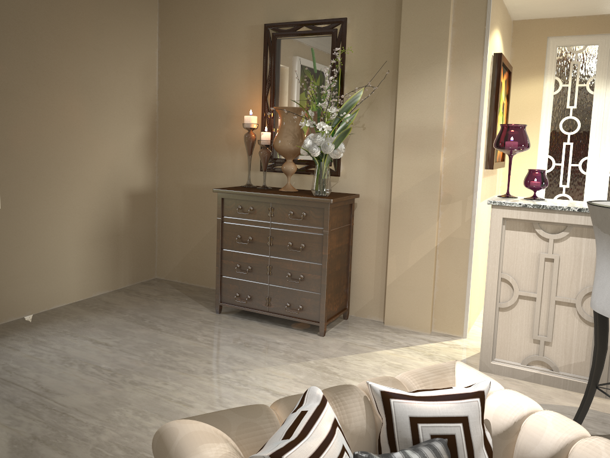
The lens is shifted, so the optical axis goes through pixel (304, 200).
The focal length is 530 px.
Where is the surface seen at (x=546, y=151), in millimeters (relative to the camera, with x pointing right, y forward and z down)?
(1765, 3854, -357)

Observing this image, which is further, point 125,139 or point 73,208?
point 125,139

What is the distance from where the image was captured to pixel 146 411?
216 cm

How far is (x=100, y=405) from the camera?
2.20 meters

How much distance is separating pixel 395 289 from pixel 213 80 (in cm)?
195

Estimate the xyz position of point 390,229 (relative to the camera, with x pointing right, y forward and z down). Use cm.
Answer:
(52, 324, 18)

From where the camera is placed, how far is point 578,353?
2.49 m

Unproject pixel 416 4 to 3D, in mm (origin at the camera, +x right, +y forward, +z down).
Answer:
(644, 3059, -1137)

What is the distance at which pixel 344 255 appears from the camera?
10.7ft

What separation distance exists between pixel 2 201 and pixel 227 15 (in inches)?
74.9

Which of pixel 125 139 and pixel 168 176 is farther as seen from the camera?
pixel 168 176

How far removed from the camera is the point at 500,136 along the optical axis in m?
2.73

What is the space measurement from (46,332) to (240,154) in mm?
1662

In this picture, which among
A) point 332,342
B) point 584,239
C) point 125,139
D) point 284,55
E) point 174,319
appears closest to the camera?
point 584,239

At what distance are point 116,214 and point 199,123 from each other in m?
0.89

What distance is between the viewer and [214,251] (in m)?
3.94

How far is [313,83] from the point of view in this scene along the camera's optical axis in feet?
10.6

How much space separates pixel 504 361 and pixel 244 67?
2.47 m

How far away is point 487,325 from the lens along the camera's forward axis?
2.64m

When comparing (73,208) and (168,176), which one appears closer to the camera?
(73,208)

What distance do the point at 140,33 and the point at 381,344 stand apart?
275 centimetres

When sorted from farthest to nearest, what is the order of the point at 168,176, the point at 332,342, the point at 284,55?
the point at 168,176, the point at 284,55, the point at 332,342

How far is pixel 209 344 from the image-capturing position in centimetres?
289
